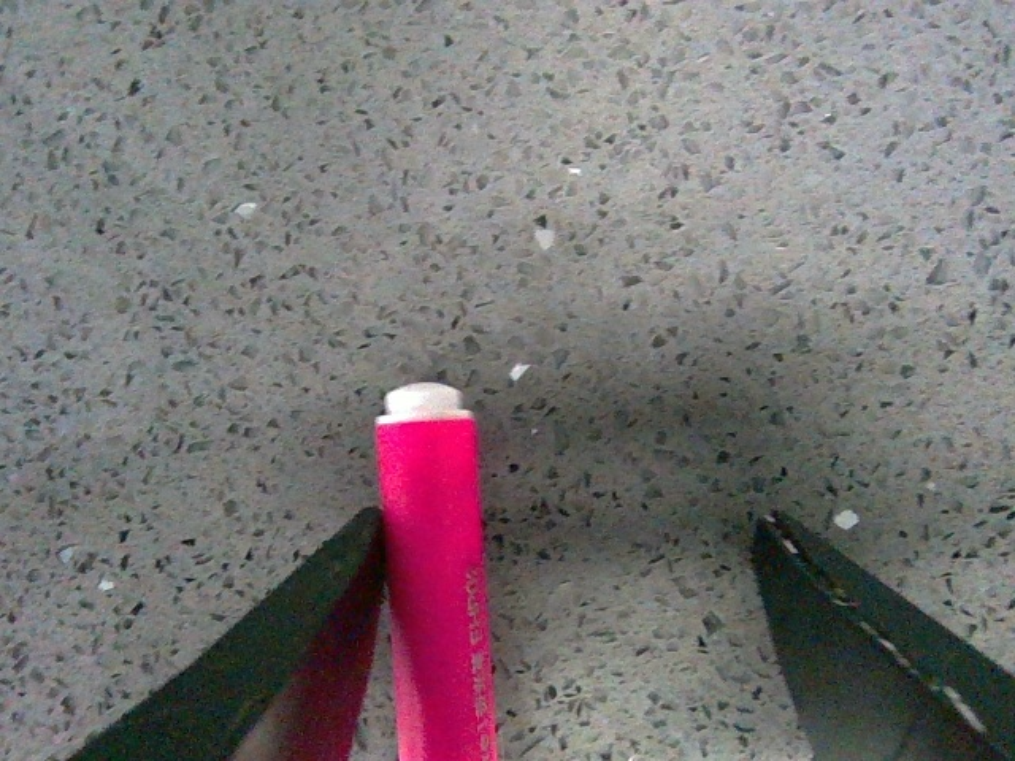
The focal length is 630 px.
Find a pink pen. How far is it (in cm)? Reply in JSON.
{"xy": [428, 452], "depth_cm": 9.1}
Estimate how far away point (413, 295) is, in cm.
10.9
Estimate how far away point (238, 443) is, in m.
0.109
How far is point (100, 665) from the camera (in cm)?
10.8
